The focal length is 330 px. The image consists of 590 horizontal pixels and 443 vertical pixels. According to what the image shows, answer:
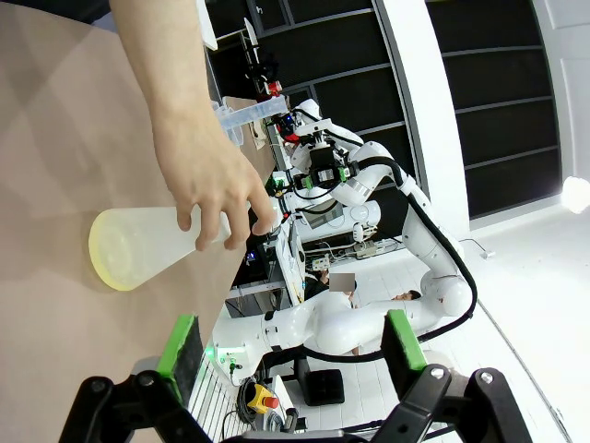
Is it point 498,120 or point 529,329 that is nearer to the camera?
point 529,329

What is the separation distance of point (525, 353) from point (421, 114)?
10.852 ft

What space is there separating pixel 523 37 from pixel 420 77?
2.082 m

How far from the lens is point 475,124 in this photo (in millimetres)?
4314

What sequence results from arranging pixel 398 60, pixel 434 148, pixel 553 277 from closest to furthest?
pixel 553 277, pixel 398 60, pixel 434 148

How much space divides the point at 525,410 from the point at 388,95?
4289mm

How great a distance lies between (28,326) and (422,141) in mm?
4826

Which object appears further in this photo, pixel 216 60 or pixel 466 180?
pixel 466 180

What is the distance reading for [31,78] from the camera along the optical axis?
0.267 m

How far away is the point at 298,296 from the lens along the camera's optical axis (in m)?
2.250

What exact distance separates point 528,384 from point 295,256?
2.406 metres

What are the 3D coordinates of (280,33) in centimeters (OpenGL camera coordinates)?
(-18.4, 276.7, -421.5)

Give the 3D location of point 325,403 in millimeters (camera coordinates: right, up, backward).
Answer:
(302, -1646, -2812)

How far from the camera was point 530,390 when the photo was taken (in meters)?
2.123

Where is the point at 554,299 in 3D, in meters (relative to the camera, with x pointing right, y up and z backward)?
(2.991, -0.825, -2.922)

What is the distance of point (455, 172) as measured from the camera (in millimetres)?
4520

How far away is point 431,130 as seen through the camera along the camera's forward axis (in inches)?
169.85

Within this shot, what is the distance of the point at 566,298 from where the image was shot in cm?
283.7

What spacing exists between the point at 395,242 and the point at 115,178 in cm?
515.4

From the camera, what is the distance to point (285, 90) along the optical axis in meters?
4.558

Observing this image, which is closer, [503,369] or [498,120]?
[503,369]

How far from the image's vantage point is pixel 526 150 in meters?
4.395

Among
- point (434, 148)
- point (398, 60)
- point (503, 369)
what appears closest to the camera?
point (503, 369)
